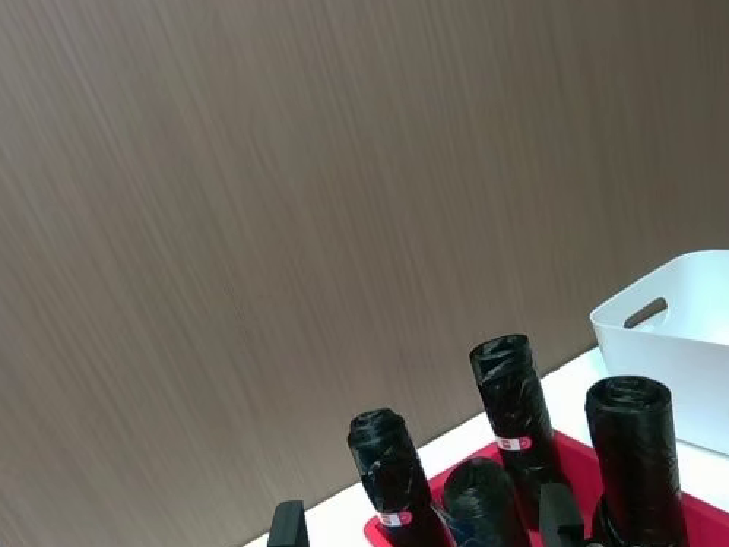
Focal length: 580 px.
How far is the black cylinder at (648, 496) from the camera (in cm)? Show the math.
Actual size ≈ 4.5 cm
Edges: (603, 502), (680, 493)
Size in pixels = √((680 − 603)² + (502 − 493)²) = 78 px
Depth = focal length × actual size ÷ size in pixels = 580 × 4.5 ÷ 78 = 33.5 cm
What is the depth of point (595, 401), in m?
0.33
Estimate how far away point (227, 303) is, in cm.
52.9
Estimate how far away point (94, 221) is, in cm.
47.0
